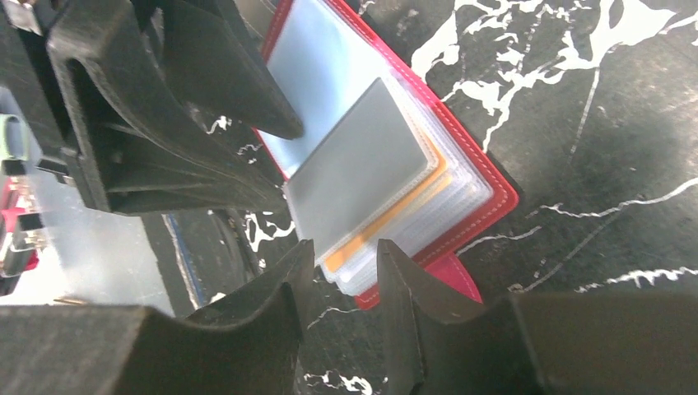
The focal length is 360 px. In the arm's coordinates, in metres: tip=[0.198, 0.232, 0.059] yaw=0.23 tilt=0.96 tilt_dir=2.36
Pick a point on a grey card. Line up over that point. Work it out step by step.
Grey card: pixel (367, 164)
Spot straight below the gripper: (375, 237)
Gap right in the picture: about -0.004 m
Gap up in the picture: about 0.034 m
Picture right, in the arm's axes = (cos(yaw), sin(yaw)) = (cos(0.23), sin(0.23)) = (0.974, 0.228)
Picture up, in the arm's axes = (-sin(yaw), cos(yaw)) = (-0.228, 0.974)
Move = gap right * picture right + gap up * picture up = -0.004 * (0.974, 0.228) + 0.034 * (-0.228, 0.974) = (-0.012, 0.032) m
Goal = tip + move = (0.198, 0.232) + (-0.012, 0.032) = (0.186, 0.264) m
Length of the move = sqrt((-0.012)^2 + 0.032^2) = 0.034 m
Lined up already (within 0.02 m)? 0.034 >= 0.02, so no
